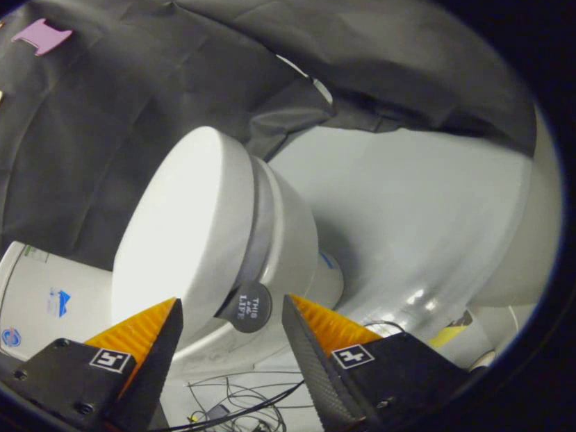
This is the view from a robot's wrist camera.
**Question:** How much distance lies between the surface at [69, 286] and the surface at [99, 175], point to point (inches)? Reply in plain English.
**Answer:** The vector from the surface at [69, 286] to the surface at [99, 175] has a length of 23.0in.

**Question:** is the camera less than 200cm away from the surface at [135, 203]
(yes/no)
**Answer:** Yes

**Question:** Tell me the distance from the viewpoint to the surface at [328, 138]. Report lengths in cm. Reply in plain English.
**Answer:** The camera sees the surface at [328, 138] at a depth of 78.7cm.

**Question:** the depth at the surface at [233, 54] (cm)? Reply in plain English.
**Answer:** Looking through the camera, the surface at [233, 54] is about 62.7cm away.

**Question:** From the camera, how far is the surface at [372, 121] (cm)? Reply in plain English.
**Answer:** The surface at [372, 121] is at a depth of 68.2cm.

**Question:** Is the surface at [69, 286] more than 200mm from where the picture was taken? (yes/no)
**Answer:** Yes

